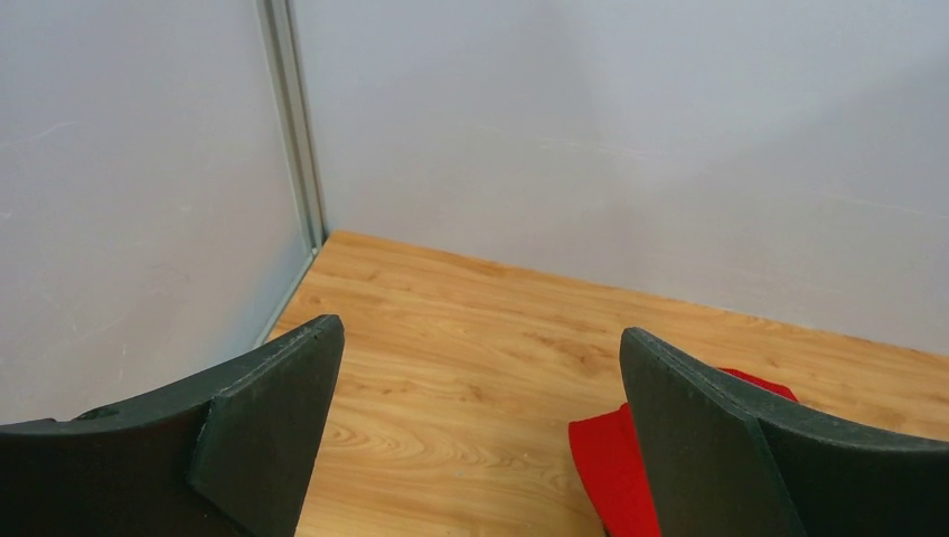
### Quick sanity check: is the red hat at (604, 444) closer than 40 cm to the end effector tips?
yep

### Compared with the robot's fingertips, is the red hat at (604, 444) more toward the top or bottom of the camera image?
bottom

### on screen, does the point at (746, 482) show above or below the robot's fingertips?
below

